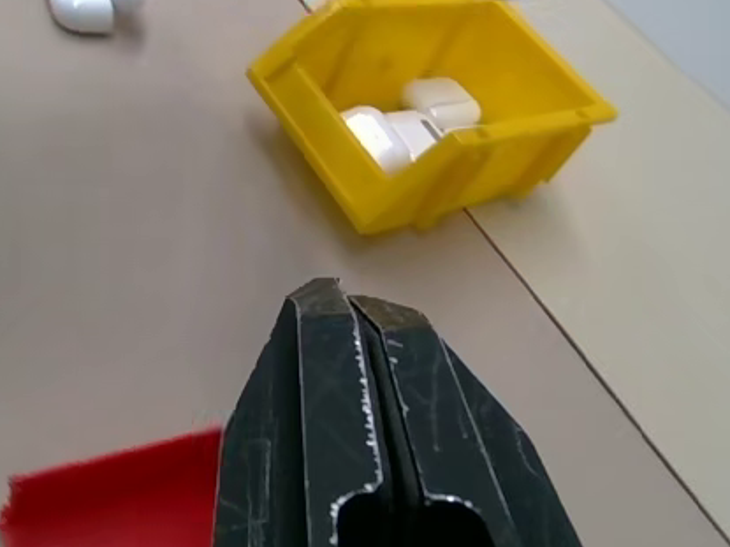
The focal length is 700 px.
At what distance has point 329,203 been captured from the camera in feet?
1.199

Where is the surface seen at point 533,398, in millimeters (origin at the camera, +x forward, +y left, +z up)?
(348, -81, -61)

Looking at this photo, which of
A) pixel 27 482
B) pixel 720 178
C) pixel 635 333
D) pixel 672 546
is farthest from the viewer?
pixel 720 178

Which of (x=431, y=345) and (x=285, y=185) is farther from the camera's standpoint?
(x=285, y=185)

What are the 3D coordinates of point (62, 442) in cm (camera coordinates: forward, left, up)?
(23.6, 10.6, -6.0)

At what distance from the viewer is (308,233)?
13.66 inches

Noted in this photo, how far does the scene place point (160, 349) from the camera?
27.4 cm

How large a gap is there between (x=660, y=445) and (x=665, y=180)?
0.241 metres

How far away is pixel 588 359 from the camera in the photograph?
1.249 feet

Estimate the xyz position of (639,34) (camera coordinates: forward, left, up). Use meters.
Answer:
(0.695, -0.263, 0.231)

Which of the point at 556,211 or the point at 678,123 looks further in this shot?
the point at 678,123

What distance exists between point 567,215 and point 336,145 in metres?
0.182

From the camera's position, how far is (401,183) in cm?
32.5

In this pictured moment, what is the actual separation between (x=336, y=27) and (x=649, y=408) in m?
0.257

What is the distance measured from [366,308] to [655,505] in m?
0.308

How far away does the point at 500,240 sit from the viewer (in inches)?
16.07

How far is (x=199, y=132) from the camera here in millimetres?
357

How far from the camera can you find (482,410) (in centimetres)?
6.9

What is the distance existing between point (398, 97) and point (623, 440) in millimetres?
239

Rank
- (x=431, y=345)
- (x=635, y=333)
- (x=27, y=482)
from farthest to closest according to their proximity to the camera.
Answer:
(x=635, y=333)
(x=27, y=482)
(x=431, y=345)

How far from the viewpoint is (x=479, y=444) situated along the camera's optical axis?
66mm

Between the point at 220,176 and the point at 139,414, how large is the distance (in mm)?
136
